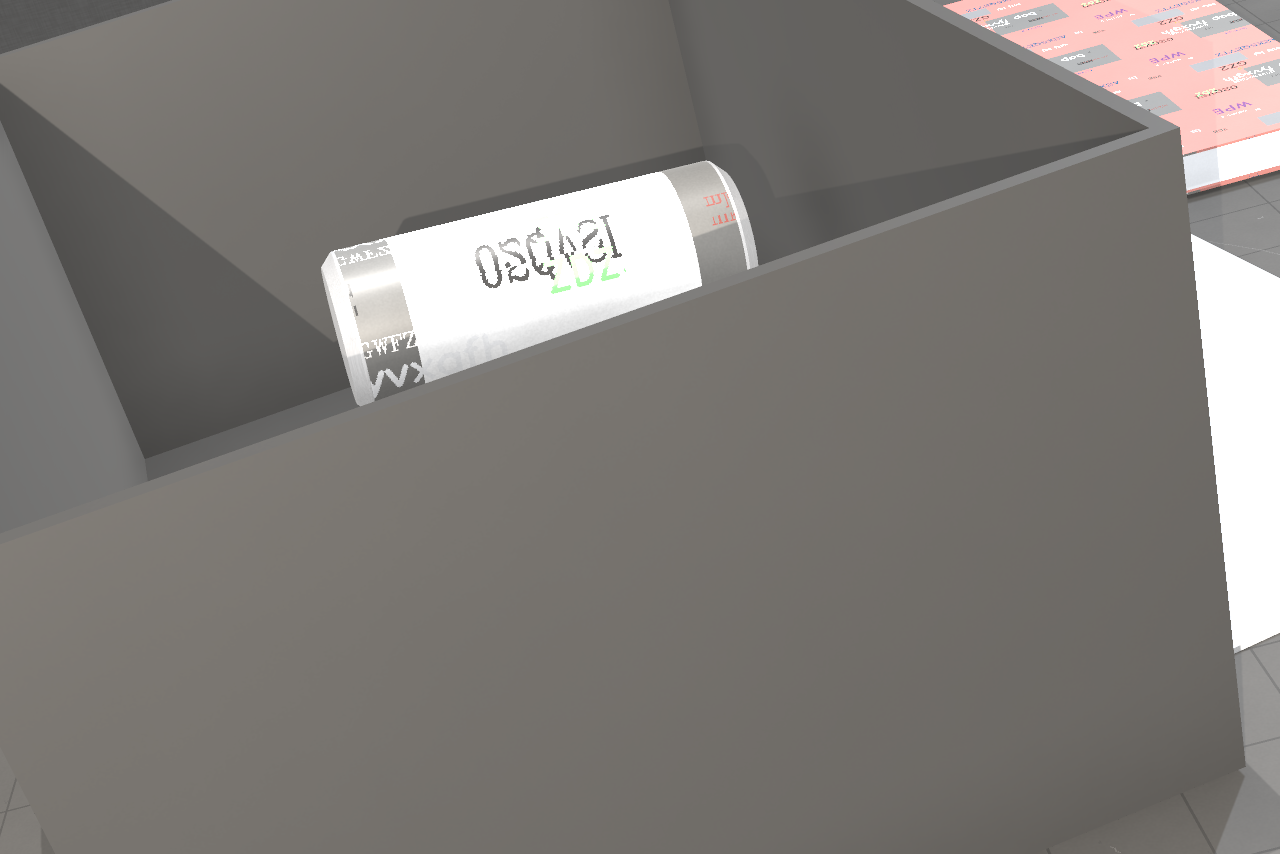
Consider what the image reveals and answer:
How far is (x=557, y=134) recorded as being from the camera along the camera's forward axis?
742 millimetres

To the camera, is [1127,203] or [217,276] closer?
[1127,203]

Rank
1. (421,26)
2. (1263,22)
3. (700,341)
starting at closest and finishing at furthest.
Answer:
1. (700,341)
2. (421,26)
3. (1263,22)

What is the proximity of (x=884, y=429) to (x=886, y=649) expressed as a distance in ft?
0.18

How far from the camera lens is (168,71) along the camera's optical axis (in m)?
0.69

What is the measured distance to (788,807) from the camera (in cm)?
42.6

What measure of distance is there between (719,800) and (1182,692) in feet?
0.38

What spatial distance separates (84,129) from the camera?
0.69 metres

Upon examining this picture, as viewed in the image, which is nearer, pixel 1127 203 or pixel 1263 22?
pixel 1127 203

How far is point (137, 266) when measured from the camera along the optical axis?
0.72 metres

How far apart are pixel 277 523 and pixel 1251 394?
363mm

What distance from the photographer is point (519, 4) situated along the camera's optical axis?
716 mm

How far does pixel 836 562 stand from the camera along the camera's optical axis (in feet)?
1.32

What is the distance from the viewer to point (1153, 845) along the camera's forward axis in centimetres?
45.0

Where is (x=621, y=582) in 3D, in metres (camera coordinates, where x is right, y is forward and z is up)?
(-0.004, 0.388, -0.032)

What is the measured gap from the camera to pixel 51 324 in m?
0.62

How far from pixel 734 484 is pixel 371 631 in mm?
79

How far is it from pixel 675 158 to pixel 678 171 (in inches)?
6.05

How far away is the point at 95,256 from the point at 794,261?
0.41 metres

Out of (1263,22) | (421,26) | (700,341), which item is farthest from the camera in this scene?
(1263,22)

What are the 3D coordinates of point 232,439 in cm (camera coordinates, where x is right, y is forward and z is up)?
(-16.1, 74.6, -0.5)

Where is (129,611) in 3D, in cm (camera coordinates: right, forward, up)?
(-9.7, 35.9, -3.5)
